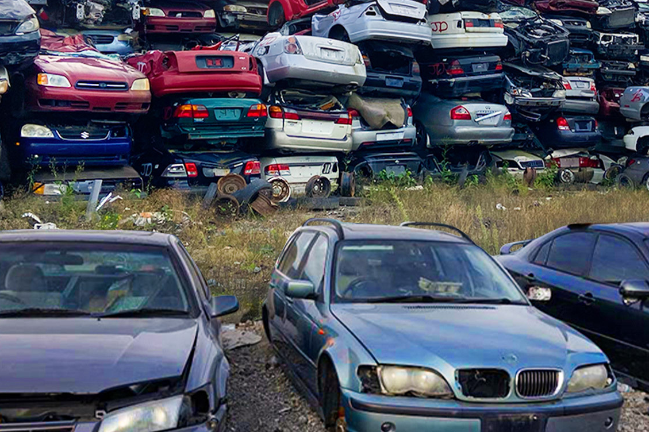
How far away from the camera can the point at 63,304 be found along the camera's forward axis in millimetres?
5461

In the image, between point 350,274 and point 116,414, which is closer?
point 116,414

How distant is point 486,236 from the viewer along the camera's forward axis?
45.0ft

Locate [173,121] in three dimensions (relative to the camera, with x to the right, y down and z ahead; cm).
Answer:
(-262, -166, 1710)

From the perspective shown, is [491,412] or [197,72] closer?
[491,412]

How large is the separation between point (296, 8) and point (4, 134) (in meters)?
7.39

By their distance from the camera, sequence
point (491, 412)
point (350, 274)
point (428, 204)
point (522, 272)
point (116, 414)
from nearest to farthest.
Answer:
1. point (116, 414)
2. point (491, 412)
3. point (350, 274)
4. point (522, 272)
5. point (428, 204)

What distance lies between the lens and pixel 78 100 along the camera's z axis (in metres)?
15.6

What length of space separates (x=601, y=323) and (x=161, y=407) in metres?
4.18

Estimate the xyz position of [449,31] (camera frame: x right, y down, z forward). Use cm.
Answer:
(272, -401, 2087)

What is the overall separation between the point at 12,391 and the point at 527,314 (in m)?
3.32

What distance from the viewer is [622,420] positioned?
637 cm

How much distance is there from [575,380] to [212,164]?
40.7 feet

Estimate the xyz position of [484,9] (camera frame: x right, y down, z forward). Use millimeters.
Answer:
(3706, -4789, 22128)

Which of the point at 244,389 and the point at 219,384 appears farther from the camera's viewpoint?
the point at 244,389

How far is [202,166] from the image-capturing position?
56.4ft

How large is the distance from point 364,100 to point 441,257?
42.0ft

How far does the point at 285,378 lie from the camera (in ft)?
24.5

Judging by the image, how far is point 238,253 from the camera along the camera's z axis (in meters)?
12.9

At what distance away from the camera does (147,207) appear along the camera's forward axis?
15451 mm

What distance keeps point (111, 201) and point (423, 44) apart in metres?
7.90

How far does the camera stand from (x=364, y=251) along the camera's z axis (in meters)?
6.74

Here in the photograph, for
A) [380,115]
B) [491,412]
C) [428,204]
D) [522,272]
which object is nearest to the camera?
[491,412]
